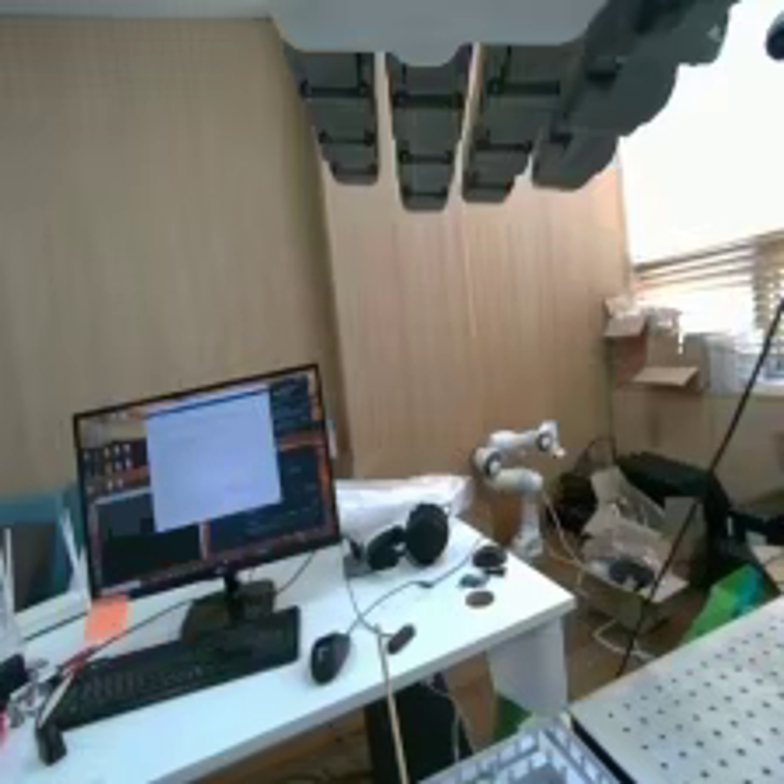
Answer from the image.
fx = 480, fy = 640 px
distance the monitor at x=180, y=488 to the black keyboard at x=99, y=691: 31.9 cm.
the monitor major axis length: 51.9 cm.
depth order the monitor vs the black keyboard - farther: The monitor.
